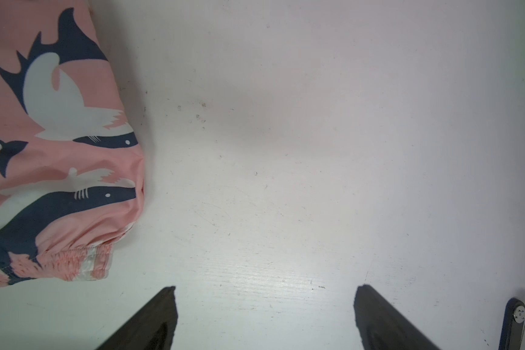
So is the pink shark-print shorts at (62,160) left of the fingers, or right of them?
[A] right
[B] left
[B] left
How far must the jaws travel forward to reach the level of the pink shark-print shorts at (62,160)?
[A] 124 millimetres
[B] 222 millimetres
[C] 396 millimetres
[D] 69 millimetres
[A] 124 millimetres
